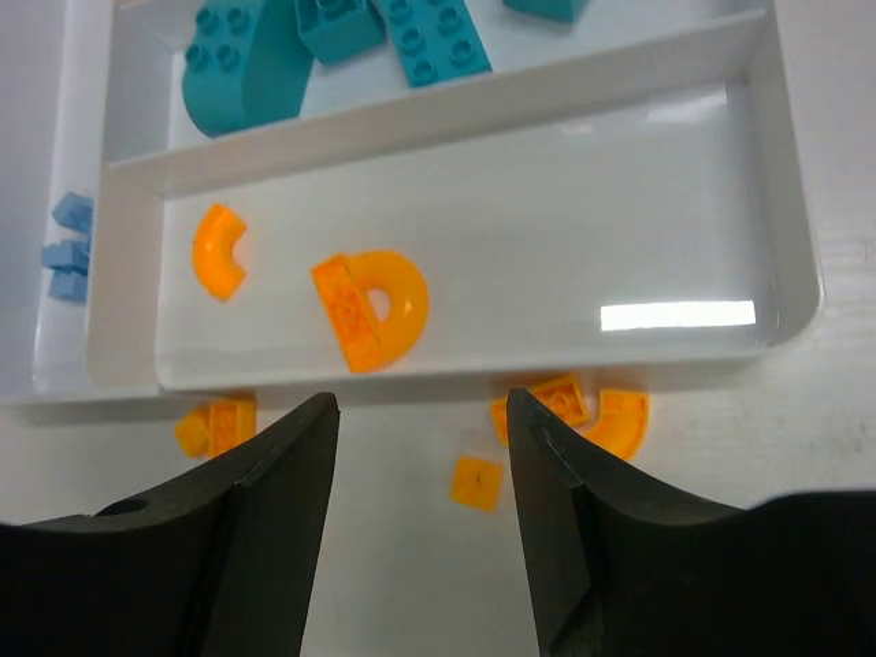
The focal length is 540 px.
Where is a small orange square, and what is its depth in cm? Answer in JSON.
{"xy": [477, 482], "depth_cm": 19.0}
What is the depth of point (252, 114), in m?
0.219
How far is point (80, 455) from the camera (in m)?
0.267
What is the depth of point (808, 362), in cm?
17.0
